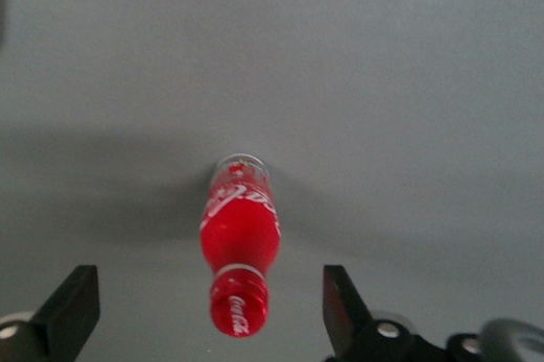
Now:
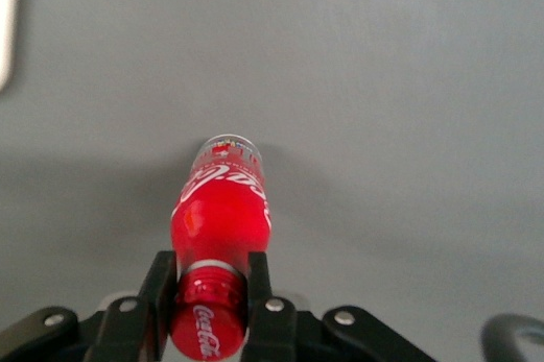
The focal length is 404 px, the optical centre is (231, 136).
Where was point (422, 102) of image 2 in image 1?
[407, 68]
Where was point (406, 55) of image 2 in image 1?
[392, 19]
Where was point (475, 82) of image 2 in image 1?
[463, 48]
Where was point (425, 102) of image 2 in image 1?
[410, 68]
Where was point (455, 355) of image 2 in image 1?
[432, 320]
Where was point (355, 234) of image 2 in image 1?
[336, 200]
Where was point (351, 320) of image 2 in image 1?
on the gripper
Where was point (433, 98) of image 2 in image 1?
[419, 64]
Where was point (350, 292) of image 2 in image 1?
[330, 258]
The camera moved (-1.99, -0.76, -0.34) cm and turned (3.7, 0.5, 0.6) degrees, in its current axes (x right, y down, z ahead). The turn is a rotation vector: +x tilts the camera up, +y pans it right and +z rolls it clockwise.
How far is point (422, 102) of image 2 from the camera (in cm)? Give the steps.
Same point in image 1: (407, 68)
Lens distortion: small
Without the rotation = (407, 68) rotated by (-3.7, -0.5, -0.6) degrees = (401, 93)
Parallax in x = 401 - 422 = -21 px
Pixels from centre = 401 - 231 = 170 px
Depth = (focal length * move right - pixels from centre * move ahead) / parallax = (404 * (-1.99) - 170 * (-0.34)) / (-21) = (-803.96 - (-57.8)) / (-21) = -746.16 / (-21) = 35.5 cm
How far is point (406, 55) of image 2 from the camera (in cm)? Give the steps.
Same point in image 1: (392, 19)
Lens distortion: small
Without the rotation = (392, 19) rotated by (-3.7, -0.5, -0.6) degrees = (384, 46)
Parallax in x = 384 - 406 = -22 px
Pixels from centre = 384 - 231 = 153 px
Depth = (focal length * move right - pixels from centre * move ahead) / parallax = (404 * (-1.99) - 153 * (-0.34)) / (-22) = (-803.96 - (-52.02)) / (-22) = -751.94 / (-22) = 34.2 cm
